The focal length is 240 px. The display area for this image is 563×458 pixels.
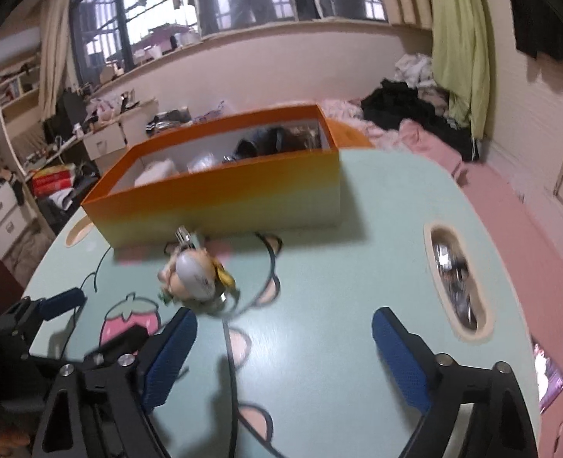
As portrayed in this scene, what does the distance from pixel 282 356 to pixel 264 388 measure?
2.2cm

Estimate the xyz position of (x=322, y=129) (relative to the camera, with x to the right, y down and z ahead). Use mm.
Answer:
(41, -101, 225)

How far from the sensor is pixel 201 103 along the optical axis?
130.2 centimetres

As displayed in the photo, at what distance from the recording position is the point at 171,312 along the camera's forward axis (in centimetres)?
15.5

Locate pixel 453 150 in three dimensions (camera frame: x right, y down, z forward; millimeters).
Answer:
(568, -271, 611)

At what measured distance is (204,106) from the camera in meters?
1.322

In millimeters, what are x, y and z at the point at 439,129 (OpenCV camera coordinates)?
(639, -420, 756)

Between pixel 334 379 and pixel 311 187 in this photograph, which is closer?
pixel 334 379

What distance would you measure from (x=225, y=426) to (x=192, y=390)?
30 millimetres

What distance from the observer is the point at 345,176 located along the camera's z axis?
0.244m

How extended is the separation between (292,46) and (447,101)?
88.9cm

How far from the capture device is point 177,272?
0.145 meters

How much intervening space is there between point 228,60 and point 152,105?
22.00 inches

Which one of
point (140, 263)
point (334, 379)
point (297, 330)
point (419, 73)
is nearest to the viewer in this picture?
point (334, 379)

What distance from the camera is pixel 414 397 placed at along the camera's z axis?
0.057 meters

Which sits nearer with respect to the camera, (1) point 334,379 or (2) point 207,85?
(1) point 334,379

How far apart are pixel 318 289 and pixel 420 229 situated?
4.13 inches

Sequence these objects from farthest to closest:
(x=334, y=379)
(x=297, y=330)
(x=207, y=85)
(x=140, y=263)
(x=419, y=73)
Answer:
(x=207, y=85) > (x=419, y=73) > (x=140, y=263) > (x=297, y=330) > (x=334, y=379)

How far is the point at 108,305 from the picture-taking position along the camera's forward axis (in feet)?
0.535

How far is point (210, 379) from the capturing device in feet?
0.384

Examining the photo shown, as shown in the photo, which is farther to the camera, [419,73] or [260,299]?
[419,73]

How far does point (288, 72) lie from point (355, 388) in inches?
57.23

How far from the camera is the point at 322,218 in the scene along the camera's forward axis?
19.3cm
